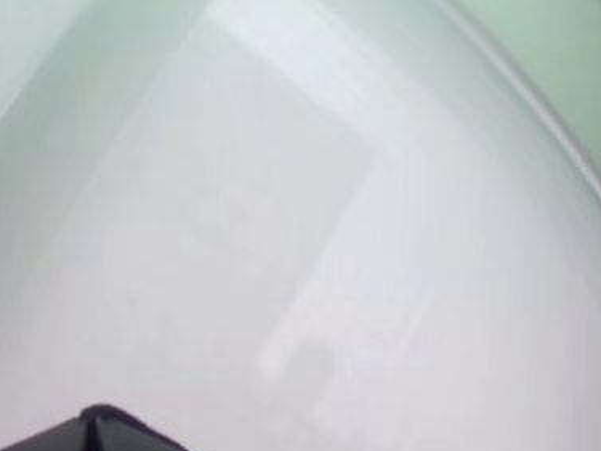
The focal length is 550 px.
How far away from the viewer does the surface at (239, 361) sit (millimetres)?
The camera is 658 millimetres from the surface at (239, 361).
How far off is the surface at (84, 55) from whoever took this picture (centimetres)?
Approximately 60.5 centimetres.
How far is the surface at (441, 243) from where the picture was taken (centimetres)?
Its depth is about 80.0 centimetres.
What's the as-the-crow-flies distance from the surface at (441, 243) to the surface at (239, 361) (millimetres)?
Around 347 millimetres, point to point.
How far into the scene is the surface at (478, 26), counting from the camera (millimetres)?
I'd estimate 879 millimetres.
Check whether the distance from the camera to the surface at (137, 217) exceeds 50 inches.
No
